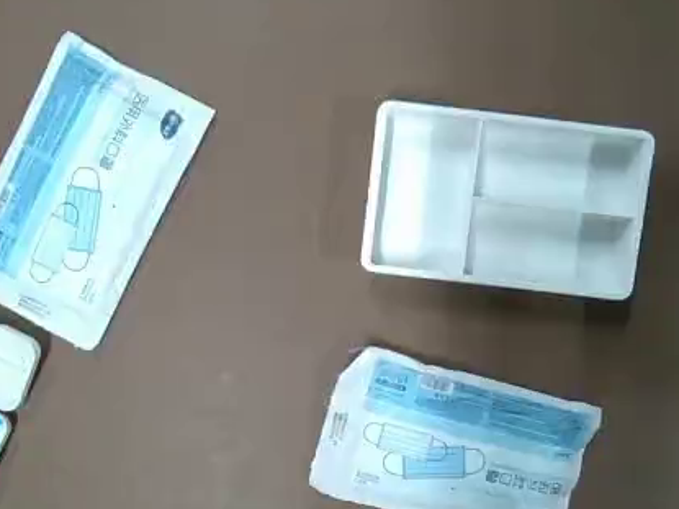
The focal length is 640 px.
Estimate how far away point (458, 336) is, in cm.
58.3
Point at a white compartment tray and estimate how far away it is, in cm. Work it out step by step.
Pixel: (485, 198)
Endpoints: (370, 184), (642, 216)
Span in the image = √((642 - 370)² + (216 - 184)²) = 274 px
Physical span ≈ 23.6 cm
Depth = focal length × physical span / span in the image = 640 × 23.6 / 274 = 55.1 cm
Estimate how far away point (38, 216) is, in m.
0.56
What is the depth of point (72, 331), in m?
0.58
